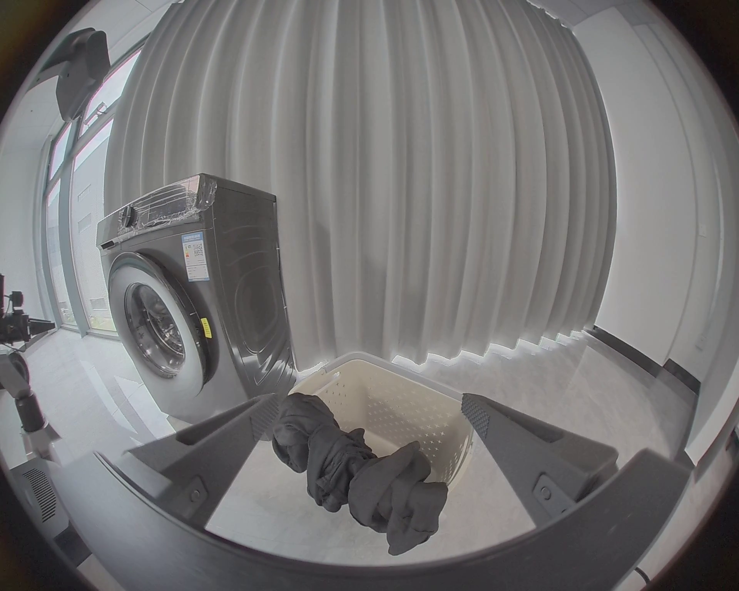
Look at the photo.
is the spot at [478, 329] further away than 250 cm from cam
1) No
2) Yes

1) No

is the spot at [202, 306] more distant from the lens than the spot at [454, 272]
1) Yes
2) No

2) No

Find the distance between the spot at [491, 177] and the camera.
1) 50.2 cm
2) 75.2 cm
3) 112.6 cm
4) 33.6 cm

2) 75.2 cm

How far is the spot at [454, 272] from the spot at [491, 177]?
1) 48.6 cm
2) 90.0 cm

1) 48.6 cm

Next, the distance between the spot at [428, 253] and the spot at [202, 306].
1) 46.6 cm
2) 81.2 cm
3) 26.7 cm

2) 81.2 cm

